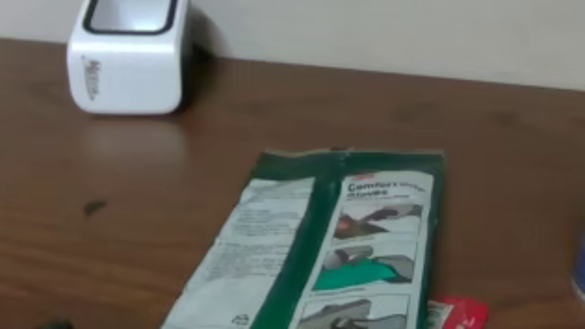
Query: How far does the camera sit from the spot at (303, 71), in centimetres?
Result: Roughly 60.9 cm.
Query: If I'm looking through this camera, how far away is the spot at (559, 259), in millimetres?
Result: Roughly 362 mm.
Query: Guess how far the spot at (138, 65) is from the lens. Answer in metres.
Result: Roughly 0.503 m.
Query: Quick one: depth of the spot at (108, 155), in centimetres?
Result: Roughly 47.5 cm.
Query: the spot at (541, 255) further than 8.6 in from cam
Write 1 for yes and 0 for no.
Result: 1
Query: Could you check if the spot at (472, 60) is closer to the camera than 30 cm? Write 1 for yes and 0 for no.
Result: 0
